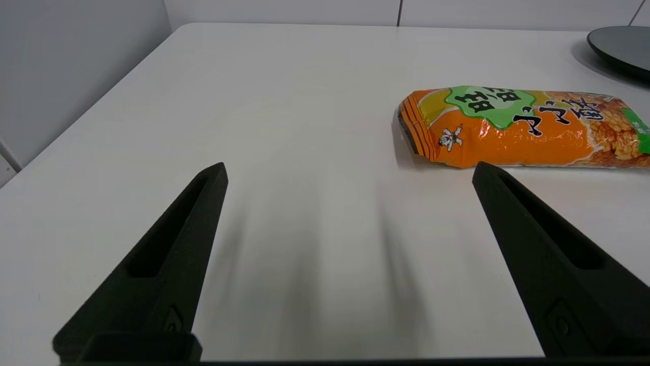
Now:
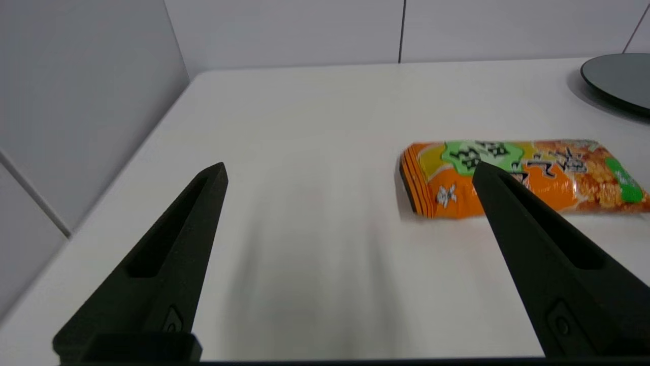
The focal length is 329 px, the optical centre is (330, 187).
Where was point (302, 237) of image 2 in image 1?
[289, 180]
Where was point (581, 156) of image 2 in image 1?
[596, 105]
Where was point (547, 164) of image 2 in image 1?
[561, 111]
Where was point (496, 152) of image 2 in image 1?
[506, 97]
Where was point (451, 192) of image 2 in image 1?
[456, 135]
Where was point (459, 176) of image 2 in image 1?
[465, 117]
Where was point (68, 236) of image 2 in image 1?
[18, 171]
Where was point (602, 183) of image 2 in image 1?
[619, 132]
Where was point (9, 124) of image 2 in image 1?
out of view
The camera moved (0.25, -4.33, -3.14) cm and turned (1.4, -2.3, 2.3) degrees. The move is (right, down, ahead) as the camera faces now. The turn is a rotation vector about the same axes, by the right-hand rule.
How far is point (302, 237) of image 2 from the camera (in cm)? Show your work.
Same point in image 1: (289, 180)
Lens distortion: small
Without the rotation = (289, 180) rotated by (-1.4, 2.3, -2.3) degrees = (302, 189)
Shift in y = 189 - 237 = -48 px
Pixels from centre = 189 - 187 = 2 px
Depth = (focal length * move down - pixels from centre * move ahead) / shift = (329 * (-4.33) - 2 * (-3.14)) / (-48) = (-1424.57 - (-6.28)) / (-48) = -1418.29 / (-48) = 29.5 cm
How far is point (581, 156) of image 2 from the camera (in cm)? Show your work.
Same point in image 1: (596, 105)
Lens distortion: small
Without the rotation = (596, 105) rotated by (-1.4, 2.3, -2.3) degrees = (613, 100)
Shift in y = 100 - 156 = -56 px
Pixels from centre = 100 - 187 = -87 px
Depth = (focal length * move down - pixels from centre * move ahead) / shift = (329 * (-4.33) - (-87) * (-3.14)) / (-56) = (-1424.57 - 273.18) / (-56) = -1697.75 / (-56) = 30.3 cm
